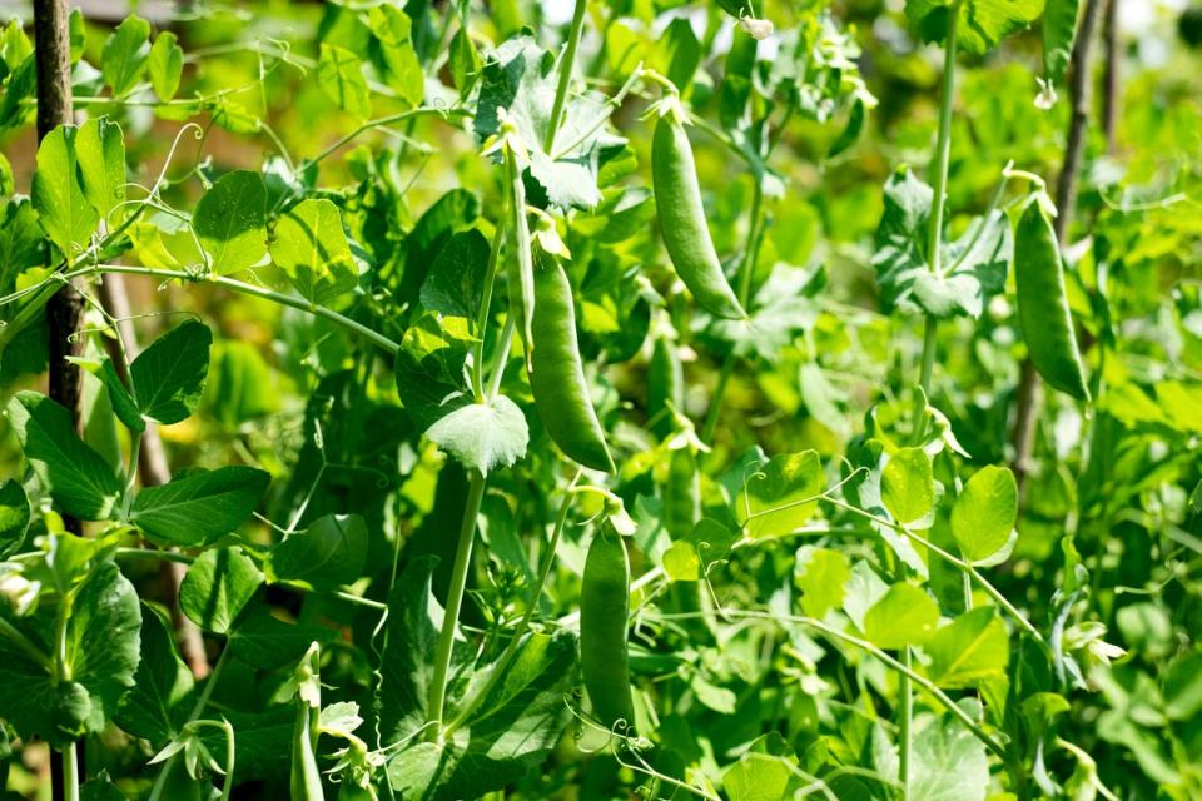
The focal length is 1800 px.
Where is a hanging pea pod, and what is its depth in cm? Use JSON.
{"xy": [564, 372], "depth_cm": 58.3}
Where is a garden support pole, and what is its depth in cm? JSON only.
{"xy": [153, 476], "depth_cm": 79.7}
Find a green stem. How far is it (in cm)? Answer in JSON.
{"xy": [246, 292], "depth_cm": 61.5}
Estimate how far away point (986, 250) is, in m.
0.706
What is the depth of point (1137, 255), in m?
0.850
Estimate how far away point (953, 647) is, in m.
0.605
